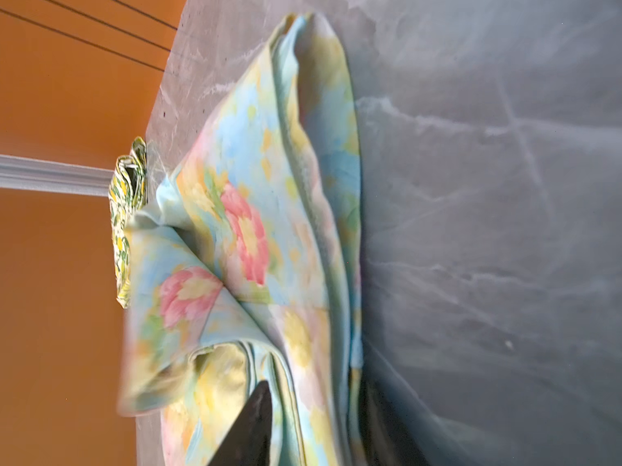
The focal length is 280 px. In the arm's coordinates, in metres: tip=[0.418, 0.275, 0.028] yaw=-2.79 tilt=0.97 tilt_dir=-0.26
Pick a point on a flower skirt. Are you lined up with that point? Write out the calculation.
Flower skirt: at (275, 236)
Spot straight below the gripper: (320, 395)
Gap right in the picture ≈ -0.027 m
Gap up in the picture ≈ 0.051 m
Picture right, in the arm's axes = (cos(yaw), sin(yaw)) = (cos(-2.79), sin(-2.79)) = (-0.939, -0.344)
Picture up, in the arm's axes = (-sin(yaw), cos(yaw)) = (0.344, -0.939)
Move = gap right × picture right + gap up × picture up = -0.027 × (-0.939, -0.344) + 0.051 × (0.344, -0.939) = (0.043, -0.039) m
Goal = tip + move = (0.418, 0.275) + (0.043, -0.039) = (0.461, 0.236) m
Length of the move = √(0.043² + (-0.039)²) = 0.058 m
Lined up (within 0.02 m)? 0.058 ≥ 0.02, so no
